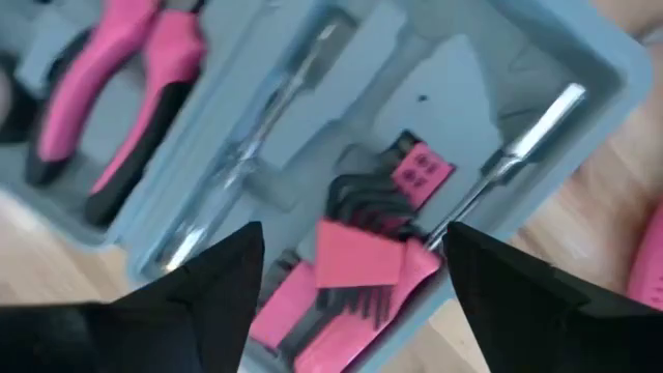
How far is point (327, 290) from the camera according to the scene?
15.1 cm

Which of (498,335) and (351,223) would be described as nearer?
(498,335)

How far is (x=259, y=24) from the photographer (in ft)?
0.426

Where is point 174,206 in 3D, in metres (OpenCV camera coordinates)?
(-0.068, 0.008, 0.144)

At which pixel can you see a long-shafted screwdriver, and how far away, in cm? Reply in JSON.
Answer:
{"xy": [509, 155], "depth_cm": 13.3}

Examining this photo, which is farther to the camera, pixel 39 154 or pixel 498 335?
pixel 39 154

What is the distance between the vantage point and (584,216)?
151mm

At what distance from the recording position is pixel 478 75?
0.132 metres

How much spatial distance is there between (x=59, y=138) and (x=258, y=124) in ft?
0.314

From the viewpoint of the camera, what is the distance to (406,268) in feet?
0.457

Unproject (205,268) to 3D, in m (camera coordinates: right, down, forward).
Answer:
(-0.027, 0.017, 0.072)

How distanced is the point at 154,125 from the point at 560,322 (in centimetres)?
15.1

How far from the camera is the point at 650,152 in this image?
5.61 inches

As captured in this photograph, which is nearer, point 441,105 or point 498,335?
point 498,335

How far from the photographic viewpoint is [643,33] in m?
0.134

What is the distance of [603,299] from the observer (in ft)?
0.208

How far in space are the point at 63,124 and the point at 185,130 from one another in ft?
0.204

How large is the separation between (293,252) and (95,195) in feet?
0.311
